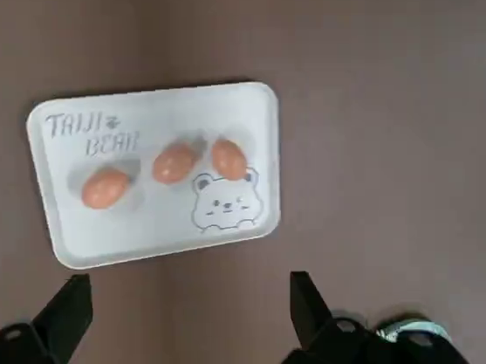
Input: I'm wondering whether the tray at <64, 234> is less wide than 200 mm.
Output: Nope
Input: What's the distance from my viewpoint to the tray at <64, 234>? No need to be exact. Tell me briefly.
Output: Roughly 438 mm.
